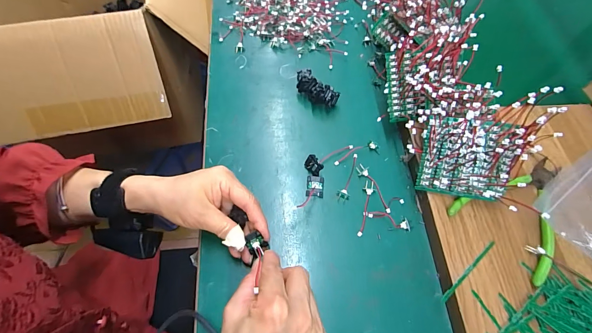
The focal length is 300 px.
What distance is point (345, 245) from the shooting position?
0.338 m

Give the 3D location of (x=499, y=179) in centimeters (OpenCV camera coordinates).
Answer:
(20.7, 1.3, 30.9)

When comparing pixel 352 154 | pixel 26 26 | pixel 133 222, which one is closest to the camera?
pixel 133 222

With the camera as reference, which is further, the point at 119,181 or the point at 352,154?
the point at 352,154

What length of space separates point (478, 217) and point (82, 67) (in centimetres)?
60.3

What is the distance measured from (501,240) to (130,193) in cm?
38.6

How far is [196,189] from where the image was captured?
0.973ft

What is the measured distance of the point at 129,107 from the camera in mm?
524

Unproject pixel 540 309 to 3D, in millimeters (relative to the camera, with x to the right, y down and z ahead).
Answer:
(227, 133, 282)

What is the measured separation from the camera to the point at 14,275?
0.689 feet

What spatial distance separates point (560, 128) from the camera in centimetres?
39.0

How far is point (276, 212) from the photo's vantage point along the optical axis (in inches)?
13.90

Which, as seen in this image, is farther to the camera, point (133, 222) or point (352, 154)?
point (352, 154)

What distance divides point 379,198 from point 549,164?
0.655 ft

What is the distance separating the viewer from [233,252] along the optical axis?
1.011 feet

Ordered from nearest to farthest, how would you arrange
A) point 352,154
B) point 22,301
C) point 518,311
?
point 22,301
point 518,311
point 352,154

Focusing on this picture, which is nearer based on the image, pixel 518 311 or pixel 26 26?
pixel 518 311

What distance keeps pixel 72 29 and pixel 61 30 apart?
0.56 inches

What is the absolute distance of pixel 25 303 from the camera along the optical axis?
20.4cm

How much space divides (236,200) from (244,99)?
178 millimetres

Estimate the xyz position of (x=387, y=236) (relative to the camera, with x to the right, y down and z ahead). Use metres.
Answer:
(0.103, 0.078, 0.341)

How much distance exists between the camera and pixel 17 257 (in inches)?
8.72

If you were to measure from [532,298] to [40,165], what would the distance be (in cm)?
50.6
